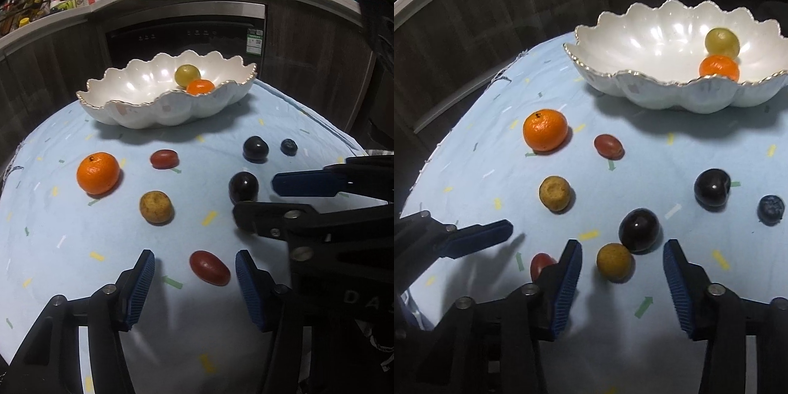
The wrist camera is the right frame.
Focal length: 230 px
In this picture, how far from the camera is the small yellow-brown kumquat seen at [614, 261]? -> 132 mm
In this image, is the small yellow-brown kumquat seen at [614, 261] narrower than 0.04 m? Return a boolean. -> True
